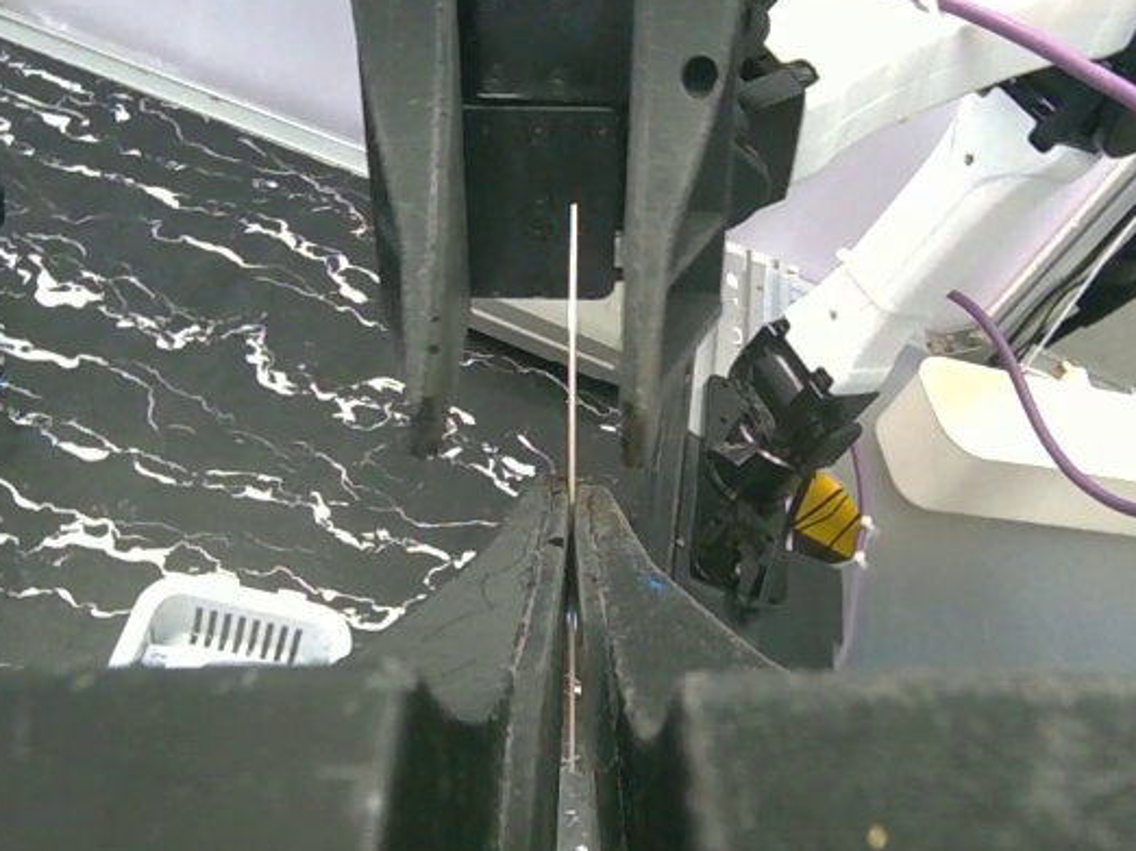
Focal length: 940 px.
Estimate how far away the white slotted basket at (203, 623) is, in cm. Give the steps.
Actual size ≈ 10.6 cm
Edges: (127, 622), (347, 622)
Size in pixels = 347 − 127 = 220 px
Distance from the camera = focal length × actual size / size in pixels = 940 × 10.6 / 220 = 45.3 cm
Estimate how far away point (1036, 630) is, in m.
0.719
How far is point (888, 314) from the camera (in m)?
0.552
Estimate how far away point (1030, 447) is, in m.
0.731
